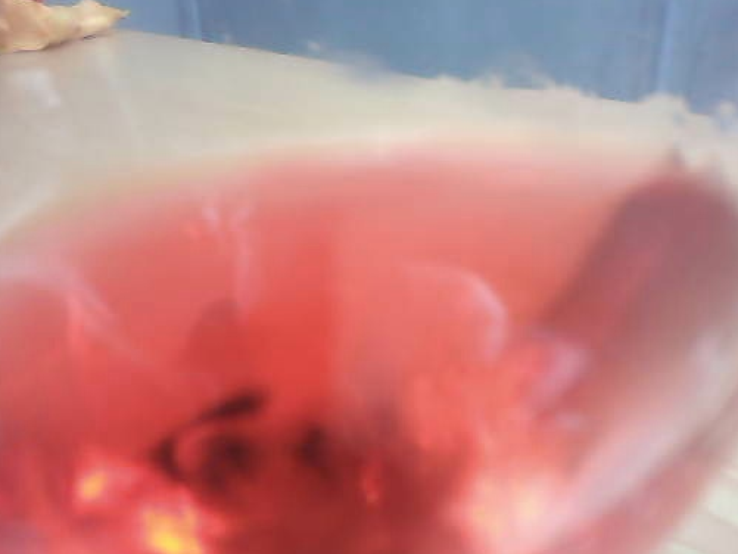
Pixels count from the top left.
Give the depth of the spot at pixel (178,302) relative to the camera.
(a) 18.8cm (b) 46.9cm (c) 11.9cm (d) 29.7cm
d
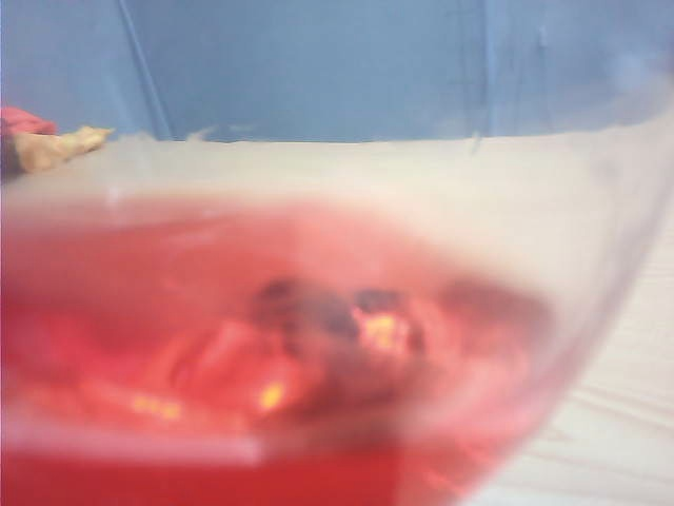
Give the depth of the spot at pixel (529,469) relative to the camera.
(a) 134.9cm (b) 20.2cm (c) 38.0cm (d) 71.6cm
b
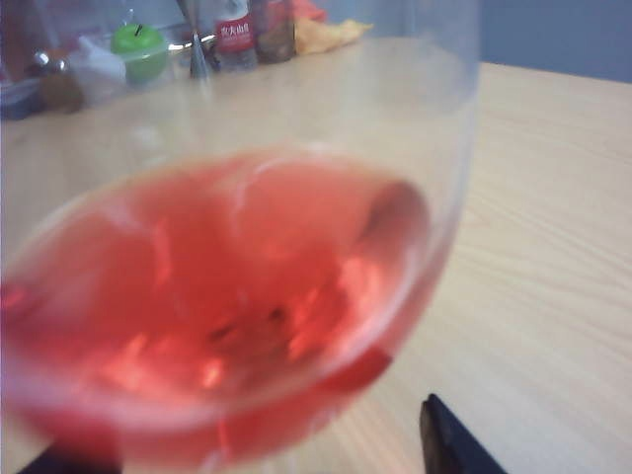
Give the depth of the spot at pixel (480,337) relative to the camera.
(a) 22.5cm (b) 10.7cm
a
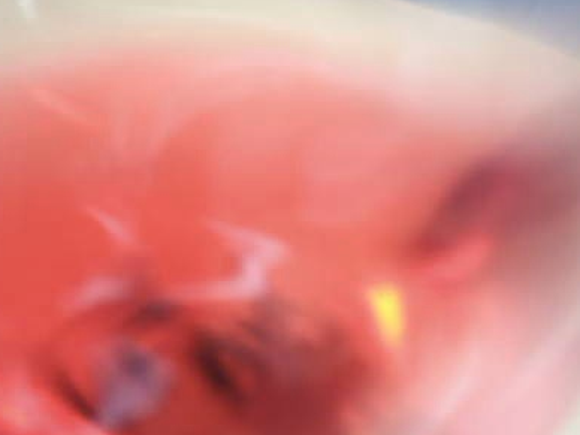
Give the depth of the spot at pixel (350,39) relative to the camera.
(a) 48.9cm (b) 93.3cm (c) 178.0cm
a
